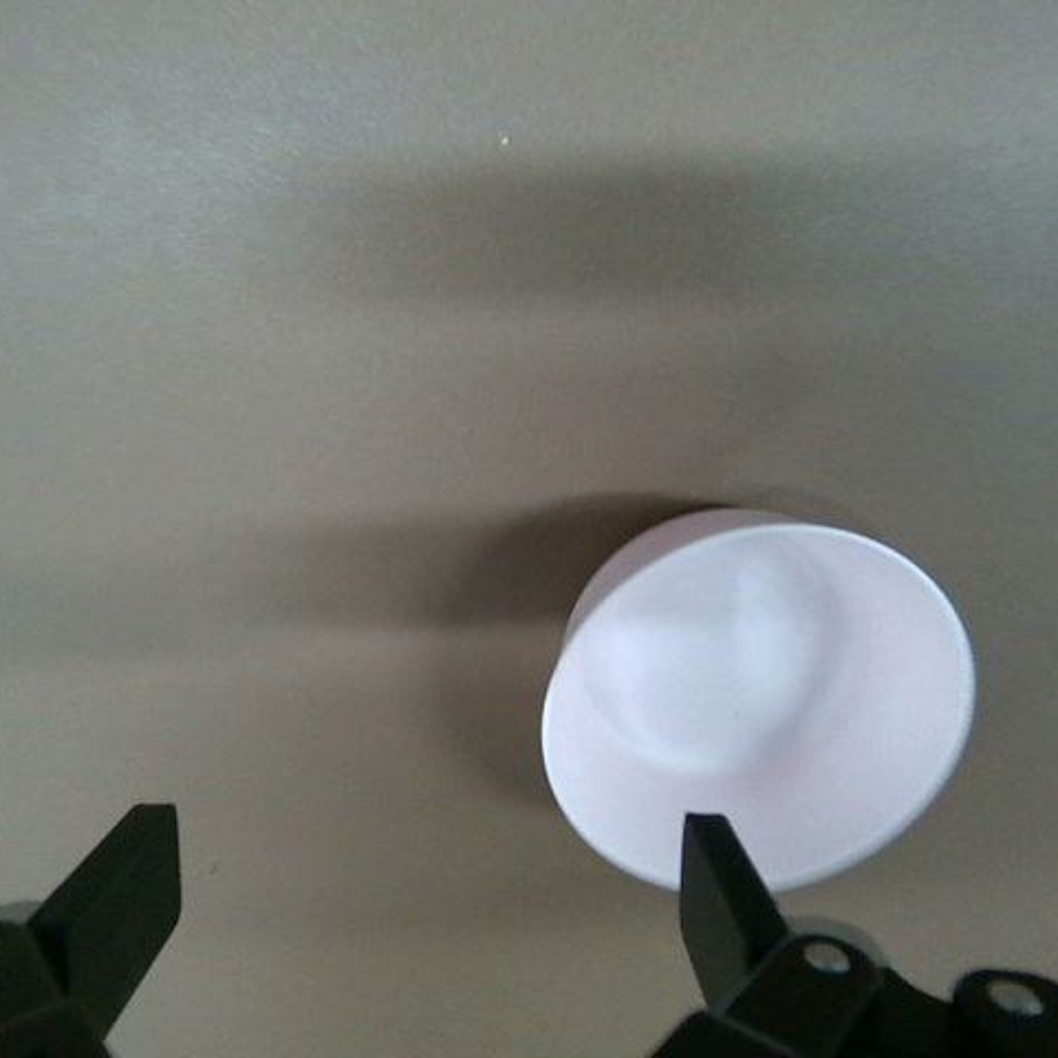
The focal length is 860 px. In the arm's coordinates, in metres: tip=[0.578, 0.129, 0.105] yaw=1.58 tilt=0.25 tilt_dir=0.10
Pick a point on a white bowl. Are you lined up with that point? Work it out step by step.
White bowl: at (765, 671)
Spot straight below the gripper: (442, 627)
Gap right in the image ≈ 0.103 m
Gap up in the image ≈ -0.019 m
Image right, in the arm's axes = (cos(yaw), sin(yaw)) = (cos(1.58), sin(1.58)) = (-0.009, 1.000)
Image up, in the arm's axes = (-sin(yaw), cos(yaw)) = (-1.000, -0.009)
Move = gap right · image right + gap up · image up = 0.103 · (-0.009, 1.000) + (-0.019) · (-1.000, -0.009) = (0.018, 0.103) m
New position = tip + move = (0.578, 0.129) + (0.018, 0.103) = (0.596, 0.232) m
Length of the move = √(0.018² + 0.103²) = 0.105 m
Lined up (within 0.02 m)? 0.105 ≥ 0.02, so no
